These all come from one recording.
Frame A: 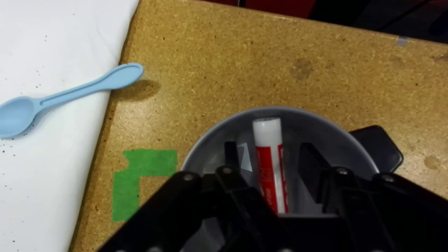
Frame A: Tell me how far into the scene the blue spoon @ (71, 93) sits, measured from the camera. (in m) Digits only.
0.220
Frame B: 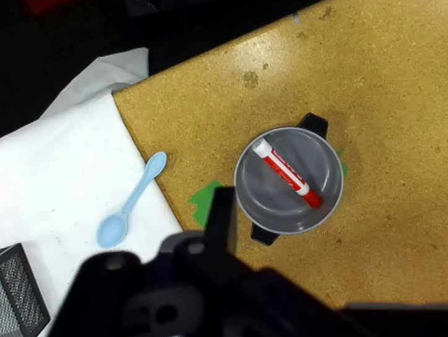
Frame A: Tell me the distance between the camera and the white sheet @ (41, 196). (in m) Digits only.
0.207
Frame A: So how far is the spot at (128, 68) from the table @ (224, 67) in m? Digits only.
0.080
